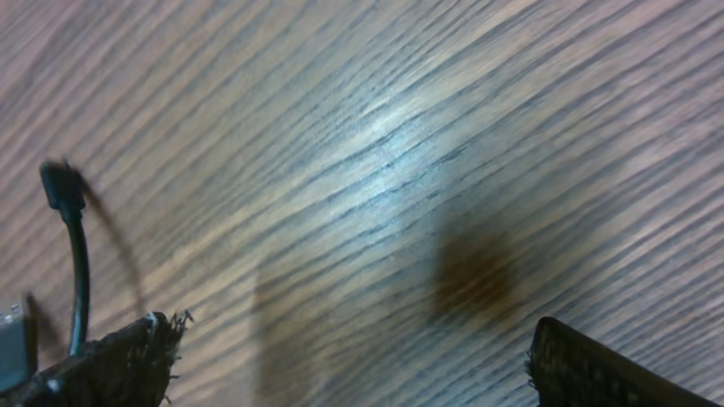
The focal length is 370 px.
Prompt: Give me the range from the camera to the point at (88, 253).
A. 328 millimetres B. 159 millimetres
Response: B

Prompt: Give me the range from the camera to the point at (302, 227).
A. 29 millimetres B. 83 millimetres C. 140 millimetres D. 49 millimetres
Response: C

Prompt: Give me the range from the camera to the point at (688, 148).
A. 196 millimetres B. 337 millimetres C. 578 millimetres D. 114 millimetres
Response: D

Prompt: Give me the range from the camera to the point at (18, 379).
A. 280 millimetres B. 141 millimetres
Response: B

